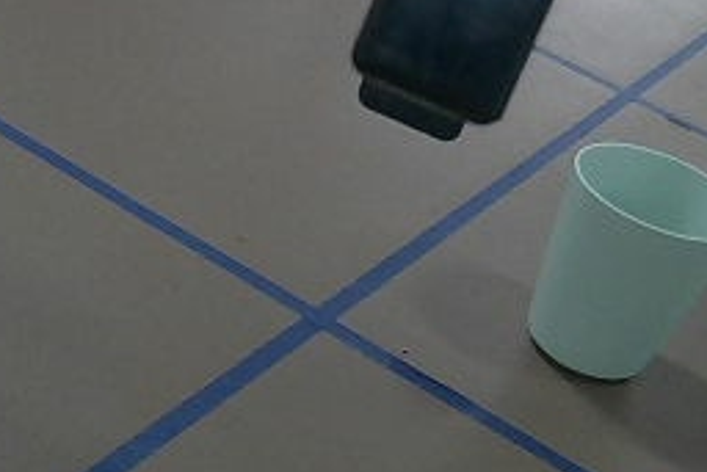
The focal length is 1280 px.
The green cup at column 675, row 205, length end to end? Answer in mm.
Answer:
103 mm
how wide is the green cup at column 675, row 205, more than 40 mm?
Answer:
Yes
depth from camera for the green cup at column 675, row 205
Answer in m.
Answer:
0.567 m
